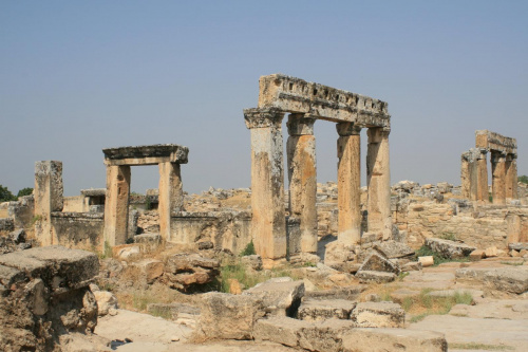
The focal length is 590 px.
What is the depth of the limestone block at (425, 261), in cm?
1393.0
